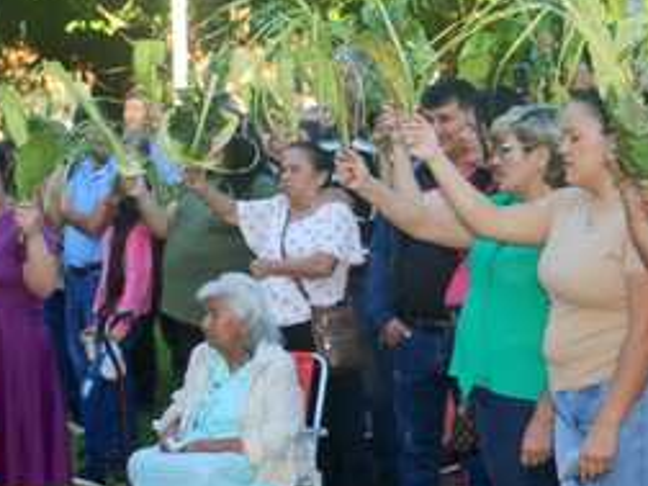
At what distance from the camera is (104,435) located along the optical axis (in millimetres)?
8316

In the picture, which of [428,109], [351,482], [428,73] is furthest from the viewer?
[351,482]

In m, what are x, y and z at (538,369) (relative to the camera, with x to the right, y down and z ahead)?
(0.70, 0.41, 5.10)

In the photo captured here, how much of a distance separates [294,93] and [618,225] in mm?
2230

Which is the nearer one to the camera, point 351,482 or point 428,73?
point 428,73

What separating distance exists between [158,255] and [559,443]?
14.4 feet

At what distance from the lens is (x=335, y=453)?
25.3 feet

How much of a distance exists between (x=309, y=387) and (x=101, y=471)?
168 cm

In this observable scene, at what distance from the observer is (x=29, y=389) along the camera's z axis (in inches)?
256

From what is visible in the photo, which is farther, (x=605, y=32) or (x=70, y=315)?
(x=70, y=315)

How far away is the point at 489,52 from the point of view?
20.8 ft

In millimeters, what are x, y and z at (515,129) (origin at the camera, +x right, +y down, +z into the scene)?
(643, -382, 5203)

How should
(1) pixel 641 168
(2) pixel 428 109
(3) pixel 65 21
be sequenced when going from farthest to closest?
(3) pixel 65 21 > (2) pixel 428 109 > (1) pixel 641 168

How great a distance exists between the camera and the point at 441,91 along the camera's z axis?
6532mm

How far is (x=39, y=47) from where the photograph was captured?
27427mm

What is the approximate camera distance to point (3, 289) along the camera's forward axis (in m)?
6.46

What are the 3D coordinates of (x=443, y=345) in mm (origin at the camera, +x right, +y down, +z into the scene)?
(497, 428, 6493)

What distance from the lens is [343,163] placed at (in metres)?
5.17

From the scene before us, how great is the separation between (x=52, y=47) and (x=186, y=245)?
20.3 m

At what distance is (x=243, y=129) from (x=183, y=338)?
4.11ft

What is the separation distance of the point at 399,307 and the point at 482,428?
1.44 meters

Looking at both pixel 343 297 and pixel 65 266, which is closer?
pixel 343 297

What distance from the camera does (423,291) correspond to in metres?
6.58
